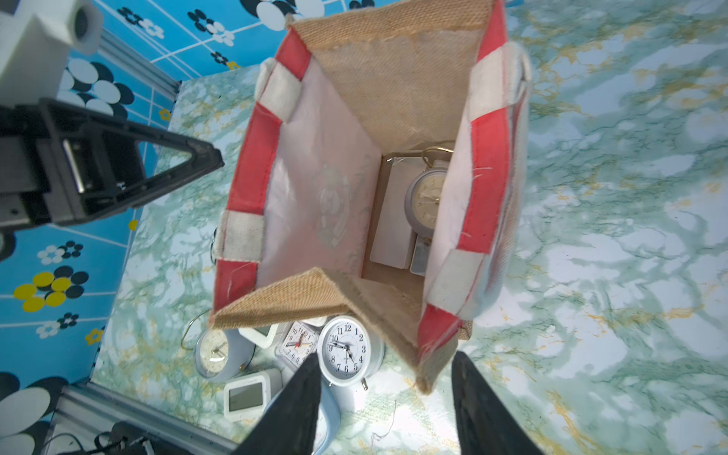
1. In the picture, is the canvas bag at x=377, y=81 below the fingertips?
No.
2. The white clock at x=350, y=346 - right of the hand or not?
no
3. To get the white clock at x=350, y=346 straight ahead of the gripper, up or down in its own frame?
It's down.
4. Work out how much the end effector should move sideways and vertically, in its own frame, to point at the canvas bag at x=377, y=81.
Shift 0.001 m left and 0.093 m up.
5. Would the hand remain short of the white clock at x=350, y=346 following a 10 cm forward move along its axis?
yes
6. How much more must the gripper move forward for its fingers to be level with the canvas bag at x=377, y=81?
Roughly 0.231 m ahead of the tips.
